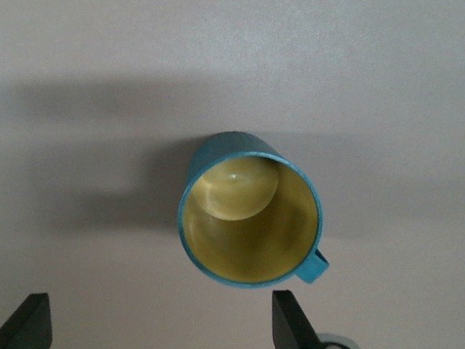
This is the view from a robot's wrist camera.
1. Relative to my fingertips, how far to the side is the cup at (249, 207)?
Right by 6.2 cm
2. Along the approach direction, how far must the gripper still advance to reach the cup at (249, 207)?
About 14.6 cm
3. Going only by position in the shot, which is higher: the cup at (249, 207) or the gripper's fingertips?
The cup at (249, 207)
